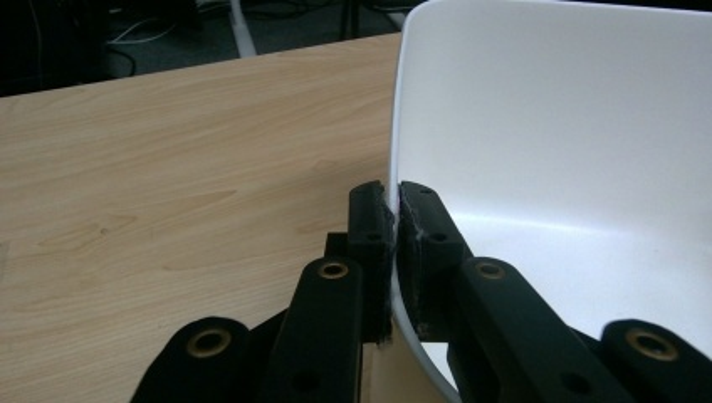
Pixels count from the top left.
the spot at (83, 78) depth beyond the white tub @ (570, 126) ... 1.122 metres
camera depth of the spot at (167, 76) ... 0.384 metres
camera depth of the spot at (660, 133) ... 0.220 metres
